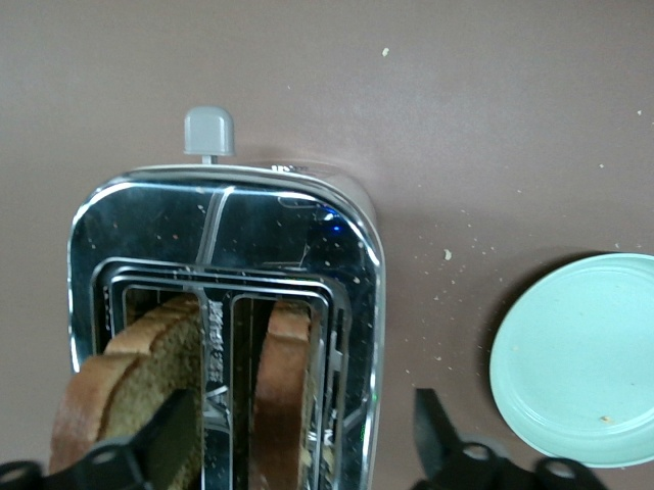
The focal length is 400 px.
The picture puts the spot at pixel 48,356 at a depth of 401 millimetres.
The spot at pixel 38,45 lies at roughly 337 millimetres from the camera.
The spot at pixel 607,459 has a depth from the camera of 358 millimetres.
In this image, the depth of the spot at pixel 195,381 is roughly 198 millimetres.
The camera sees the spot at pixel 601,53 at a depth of 308 millimetres.
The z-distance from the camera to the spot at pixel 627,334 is 345 millimetres.
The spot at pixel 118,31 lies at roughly 330 millimetres from the camera.
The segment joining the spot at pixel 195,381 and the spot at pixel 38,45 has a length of 332 millimetres.
